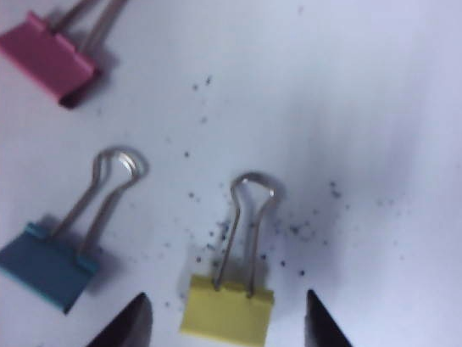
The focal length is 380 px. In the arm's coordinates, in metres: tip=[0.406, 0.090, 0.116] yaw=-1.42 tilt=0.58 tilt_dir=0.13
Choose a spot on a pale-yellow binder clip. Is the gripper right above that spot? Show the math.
Pale-yellow binder clip: pixel (226, 312)
Spot straight below the gripper: (239, 265)
Gap right in the picture ≈ -0.003 m
Gap up in the picture ≈ -0.012 m
Picture right, in the arm's axes = (cos(yaw), sin(yaw)) = (cos(-1.42), sin(-1.42)) = (0.150, -0.989)
Picture up, in the arm's axes = (-sin(yaw), cos(yaw)) = (0.989, 0.150)
Move = gap right × picture right + gap up × picture up = -0.003 × (0.150, -0.989) + (-0.012) × (0.989, 0.150) = (-0.012, 0.001) m
New position = tip + move = (0.406, 0.090) + (-0.012, 0.001) = (0.394, 0.091) m
Distance to move = √((-0.012)² + 0.001²) = 0.012 m
Lined up (within 0.02 m)? 0.012 < 0.02, so yes
